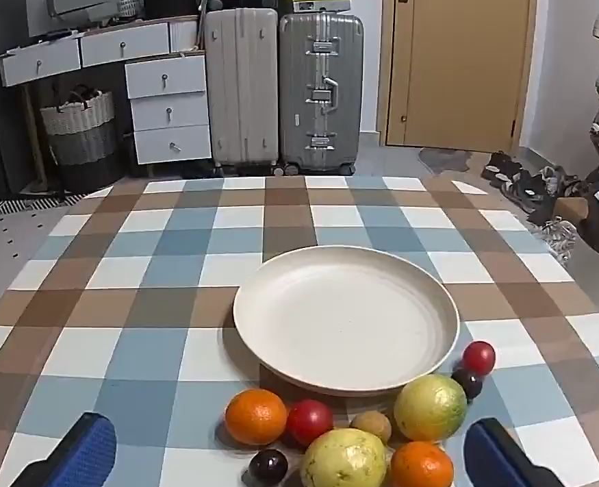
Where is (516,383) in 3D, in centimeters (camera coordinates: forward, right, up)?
(31.4, 18.9, -11.5)

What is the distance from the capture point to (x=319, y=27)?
1580mm

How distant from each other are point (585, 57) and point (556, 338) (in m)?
2.205

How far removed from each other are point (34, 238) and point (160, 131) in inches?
28.27

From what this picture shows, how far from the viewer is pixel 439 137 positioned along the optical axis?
7.957 ft

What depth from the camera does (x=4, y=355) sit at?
0.323 m

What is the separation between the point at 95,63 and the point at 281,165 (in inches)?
38.25

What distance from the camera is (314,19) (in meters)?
1.575

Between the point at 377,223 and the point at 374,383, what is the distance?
28.5 cm

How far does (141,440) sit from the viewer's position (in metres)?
0.262

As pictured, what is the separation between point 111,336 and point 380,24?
7.290 feet

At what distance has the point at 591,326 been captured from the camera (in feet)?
1.248

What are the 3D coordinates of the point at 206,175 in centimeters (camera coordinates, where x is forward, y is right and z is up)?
(191.8, -42.9, 32.1)

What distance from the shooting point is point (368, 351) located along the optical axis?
34.5cm

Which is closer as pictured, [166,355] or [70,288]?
[166,355]

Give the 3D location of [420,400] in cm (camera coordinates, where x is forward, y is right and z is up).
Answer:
(25.1, 7.9, -10.0)

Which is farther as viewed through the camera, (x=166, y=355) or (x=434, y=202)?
(x=434, y=202)

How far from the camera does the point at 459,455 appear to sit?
25.6 centimetres

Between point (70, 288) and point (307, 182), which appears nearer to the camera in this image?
point (70, 288)

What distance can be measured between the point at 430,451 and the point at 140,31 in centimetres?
183.2

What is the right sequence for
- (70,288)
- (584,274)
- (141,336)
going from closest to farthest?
1. (141,336)
2. (70,288)
3. (584,274)

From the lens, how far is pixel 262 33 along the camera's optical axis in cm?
159.1

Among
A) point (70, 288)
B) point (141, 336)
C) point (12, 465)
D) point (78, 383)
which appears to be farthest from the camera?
point (70, 288)
